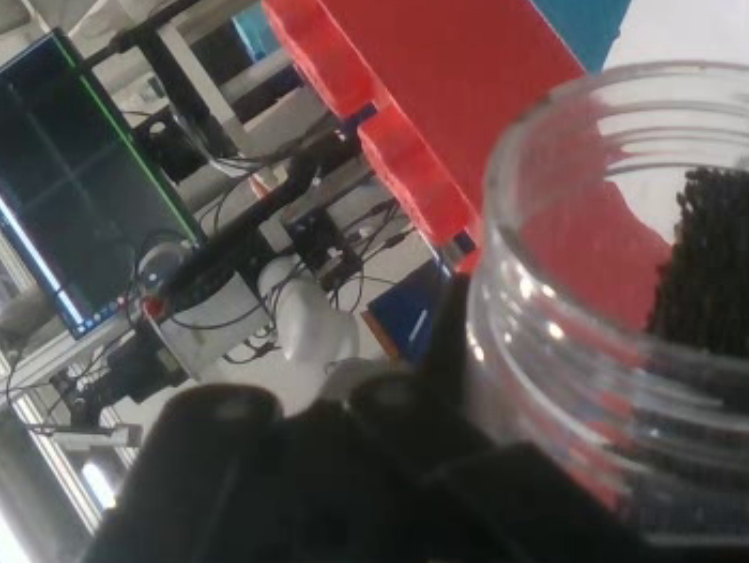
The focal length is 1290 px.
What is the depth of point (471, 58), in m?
1.039
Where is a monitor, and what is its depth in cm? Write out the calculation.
Pixel: (54, 161)
Edge pixels: (3, 228), (133, 137)
Apparent span = √((133 - 3)² + (228 - 137)²) = 159 px
Real span ≈ 27.3 cm
Depth = focal length · real span / apparent span = 1290 · 27.3 / 159 = 221.5 cm
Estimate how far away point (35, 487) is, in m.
4.206
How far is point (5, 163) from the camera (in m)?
2.318
